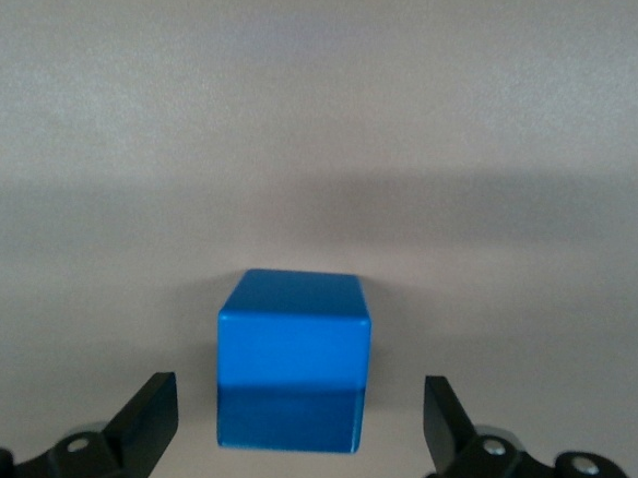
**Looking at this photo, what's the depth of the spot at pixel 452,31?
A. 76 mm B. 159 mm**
B

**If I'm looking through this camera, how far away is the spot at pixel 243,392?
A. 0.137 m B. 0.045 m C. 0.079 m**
A

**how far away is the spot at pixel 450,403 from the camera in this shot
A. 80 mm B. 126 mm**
B

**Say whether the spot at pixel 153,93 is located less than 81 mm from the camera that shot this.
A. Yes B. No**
B

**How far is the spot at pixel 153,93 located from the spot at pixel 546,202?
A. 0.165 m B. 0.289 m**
A

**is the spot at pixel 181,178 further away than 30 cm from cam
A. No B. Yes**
A

